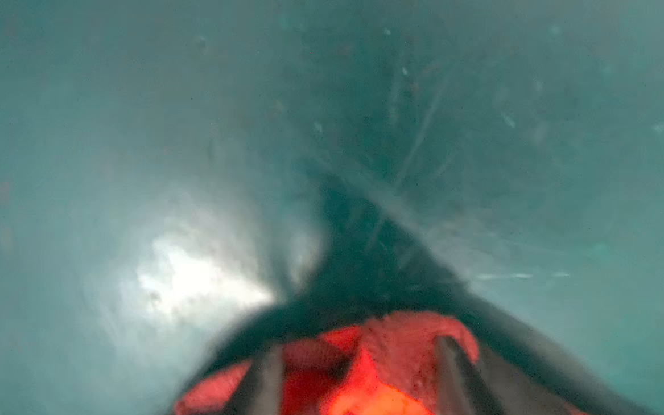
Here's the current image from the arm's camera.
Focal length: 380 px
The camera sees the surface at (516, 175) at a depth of 9.6 centimetres.
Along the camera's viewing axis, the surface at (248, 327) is 11.4 centimetres out.
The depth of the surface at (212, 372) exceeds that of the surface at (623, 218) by 2.1 centimetres.
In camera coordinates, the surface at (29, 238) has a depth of 10.5 centimetres.
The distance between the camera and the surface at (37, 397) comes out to 12.4 centimetres.
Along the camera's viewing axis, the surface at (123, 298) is 11.1 centimetres out.
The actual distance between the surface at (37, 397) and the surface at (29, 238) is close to 4.8 centimetres.
